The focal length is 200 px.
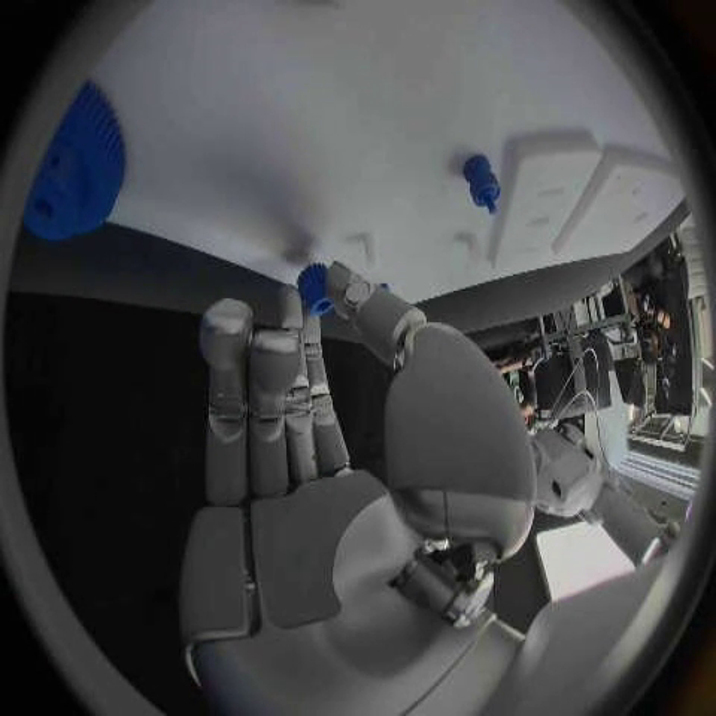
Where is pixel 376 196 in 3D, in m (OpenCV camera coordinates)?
(0.012, -0.065, 0.088)

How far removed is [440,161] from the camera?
0.068 meters

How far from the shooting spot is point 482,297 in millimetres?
273

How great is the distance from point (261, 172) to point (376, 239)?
78 mm

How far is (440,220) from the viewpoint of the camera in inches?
4.17

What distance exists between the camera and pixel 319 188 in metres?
0.079

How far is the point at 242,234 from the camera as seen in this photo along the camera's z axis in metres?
0.095

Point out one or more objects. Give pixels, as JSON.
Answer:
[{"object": "blue gear", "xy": [67, 179]}]

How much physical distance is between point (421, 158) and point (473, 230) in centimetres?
7.1

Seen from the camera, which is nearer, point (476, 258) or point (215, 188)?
point (215, 188)

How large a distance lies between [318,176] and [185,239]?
7.9cm

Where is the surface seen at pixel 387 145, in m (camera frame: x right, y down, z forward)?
(0.014, -0.068, 0.062)

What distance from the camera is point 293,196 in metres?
0.080

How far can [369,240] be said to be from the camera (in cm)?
12.1

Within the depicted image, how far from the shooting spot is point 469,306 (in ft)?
1.013

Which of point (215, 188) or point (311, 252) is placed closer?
point (215, 188)

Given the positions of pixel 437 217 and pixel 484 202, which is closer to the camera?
pixel 484 202
